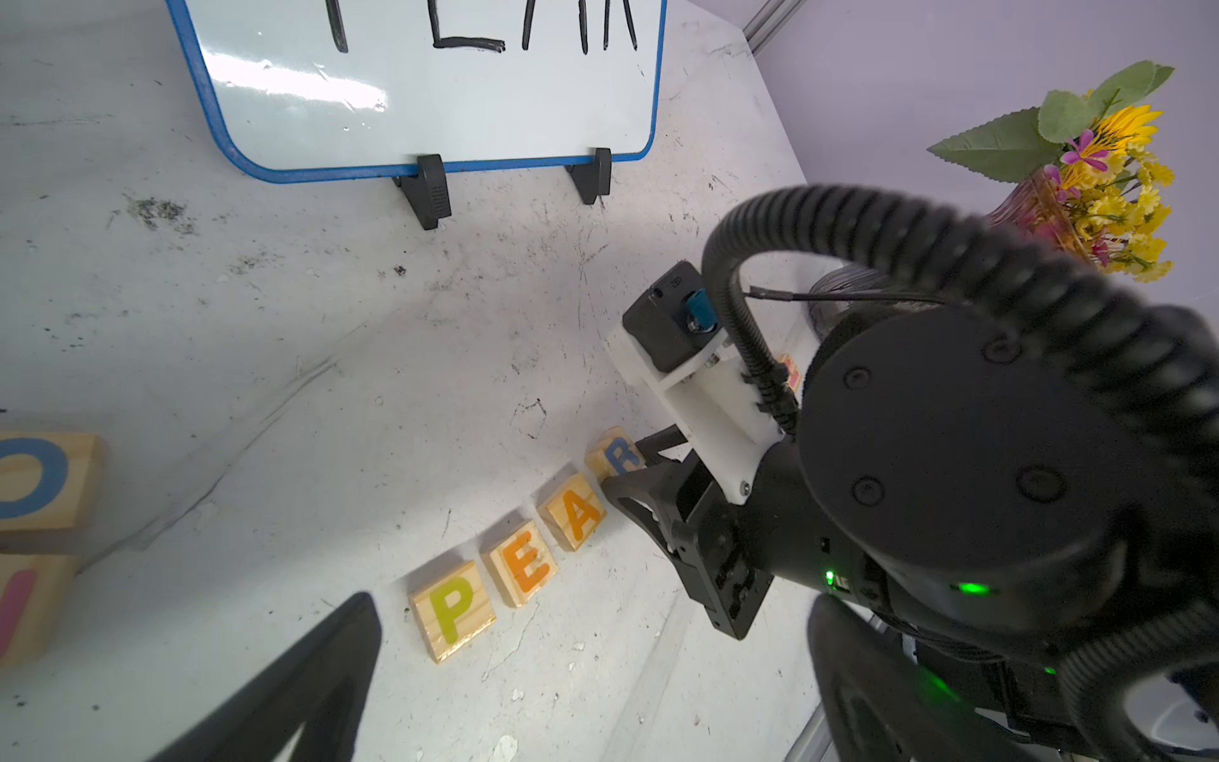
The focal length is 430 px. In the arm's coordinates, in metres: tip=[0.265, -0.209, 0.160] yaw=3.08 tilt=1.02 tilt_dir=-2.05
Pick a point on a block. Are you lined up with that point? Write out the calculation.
Block: pixel (454, 612)
Going straight down, the gripper lands at: (443, 601)
Offset right in the picture ≈ 0.006 m
Offset up in the picture ≈ -0.005 m
Picture right, in the arm's axes = (cos(yaw), sin(yaw)) = (cos(3.08), sin(3.08)) = (-0.998, 0.062)
Picture up, in the arm's axes = (-sin(yaw), cos(yaw)) = (-0.062, -0.998)
Move = offset right · picture right + offset up · picture up = 0.006 · (-0.998, 0.062) + (-0.005) · (-0.062, -0.998) = (-0.006, 0.005) m
New position = tip + move = (0.265, -0.209) + (-0.006, 0.005) = (0.259, -0.204) m
Distance to move = √((-0.006)² + 0.005²) = 0.008 m
Lined up (within 0.02 m)? 0.008 < 0.02, so yes
